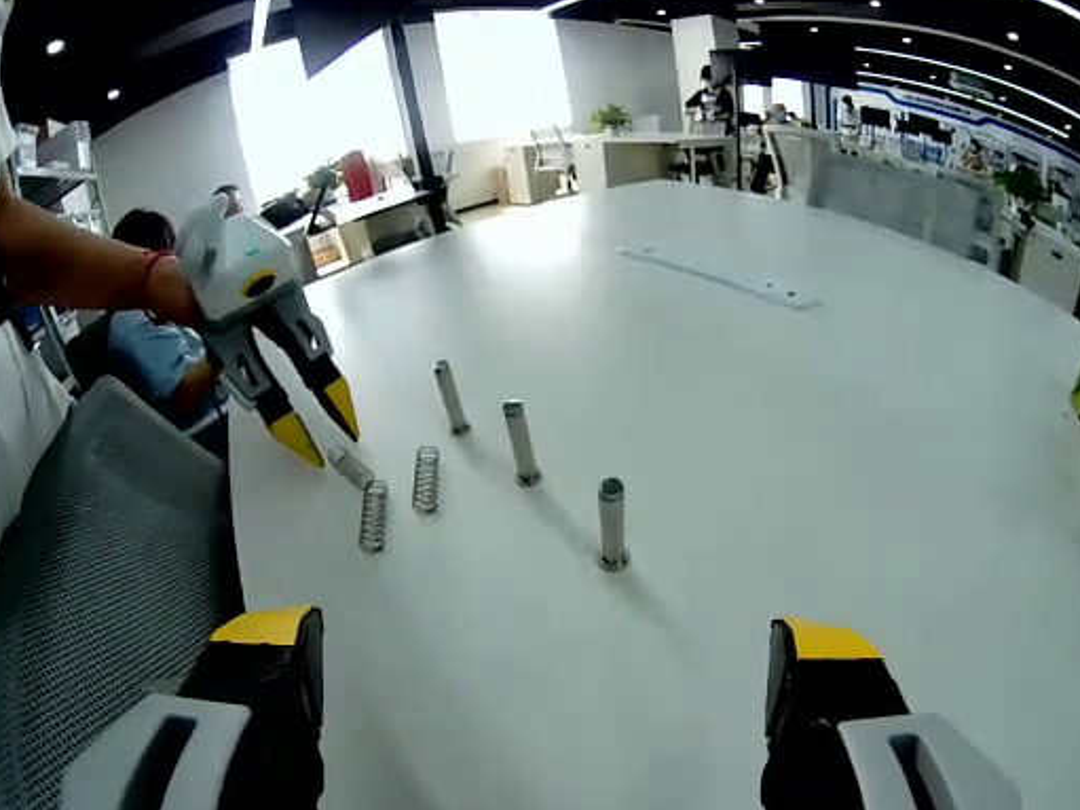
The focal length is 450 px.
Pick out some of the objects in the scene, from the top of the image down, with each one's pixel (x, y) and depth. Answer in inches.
- green potted plant: [611, 119]; 150.9 in
- gray mesh chair: [552, 151]; 160.4 in
- white desk: [601, 161]; 140.1 in
- metal pin: [442, 373]; 12.0 in
- metal pin: [514, 413]; 10.0 in
- metal spring: [341, 457]; 12.6 in
- metal spring: [425, 487]; 11.4 in
- metal spring: [375, 502]; 11.2 in
- metal pin: [613, 550]; 8.6 in

